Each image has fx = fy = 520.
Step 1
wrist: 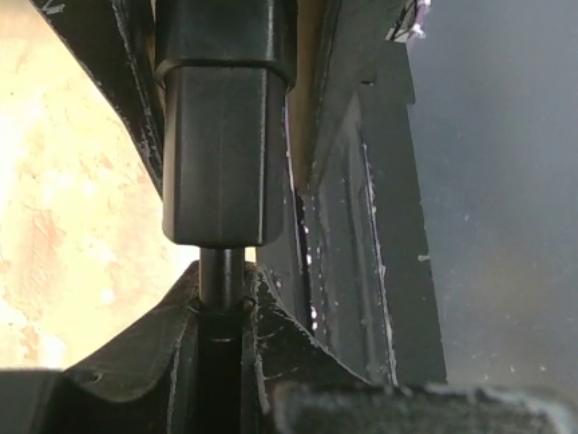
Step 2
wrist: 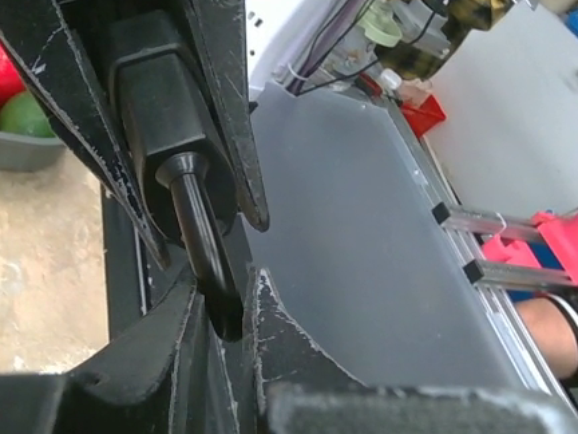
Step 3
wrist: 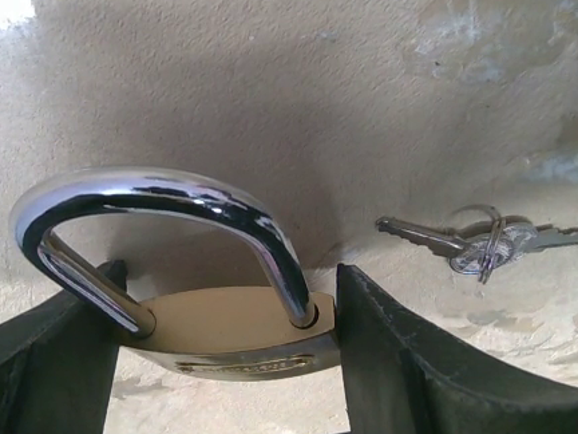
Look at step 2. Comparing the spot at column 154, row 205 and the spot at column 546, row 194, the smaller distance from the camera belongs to the spot at column 154, row 205.
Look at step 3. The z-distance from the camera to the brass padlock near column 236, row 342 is 5 inches.
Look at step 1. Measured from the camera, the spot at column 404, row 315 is 17 inches away.
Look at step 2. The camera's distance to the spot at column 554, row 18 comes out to 101 inches.
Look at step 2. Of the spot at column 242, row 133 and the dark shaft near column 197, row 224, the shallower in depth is the dark shaft near column 197, row 224.
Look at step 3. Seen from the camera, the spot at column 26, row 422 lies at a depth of 3 inches.
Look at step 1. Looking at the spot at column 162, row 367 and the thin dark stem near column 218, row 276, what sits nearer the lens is the spot at column 162, row 367.
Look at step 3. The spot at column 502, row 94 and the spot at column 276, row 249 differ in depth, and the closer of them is the spot at column 276, row 249.
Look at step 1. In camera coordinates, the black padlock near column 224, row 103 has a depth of 4 inches.
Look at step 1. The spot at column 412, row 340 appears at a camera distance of 17 inches.
